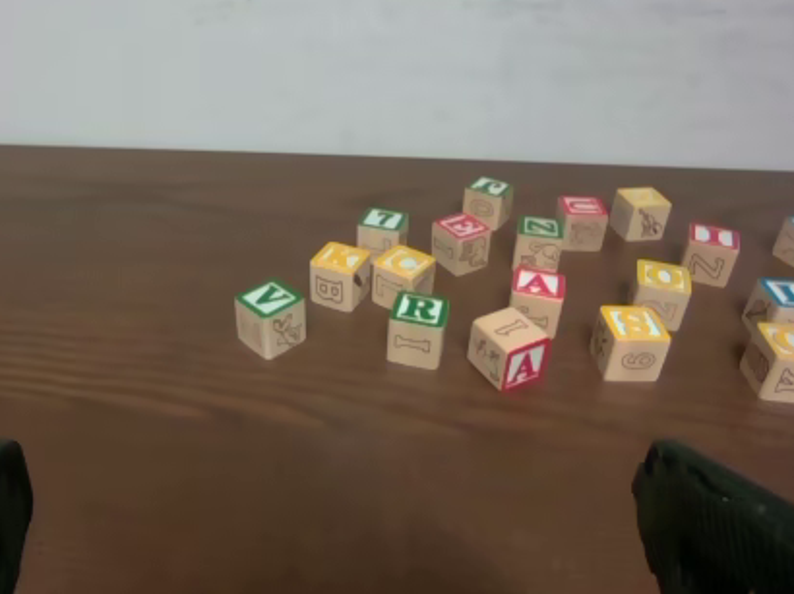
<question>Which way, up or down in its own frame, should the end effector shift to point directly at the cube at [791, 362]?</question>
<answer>Down</answer>
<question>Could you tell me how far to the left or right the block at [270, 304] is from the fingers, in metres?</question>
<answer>Left 0.033 metres</answer>
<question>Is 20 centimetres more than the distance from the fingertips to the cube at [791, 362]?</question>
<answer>No</answer>
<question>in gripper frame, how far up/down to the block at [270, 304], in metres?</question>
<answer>Down 0.113 metres</answer>
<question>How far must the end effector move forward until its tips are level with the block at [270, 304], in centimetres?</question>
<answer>About 24.0 centimetres</answer>
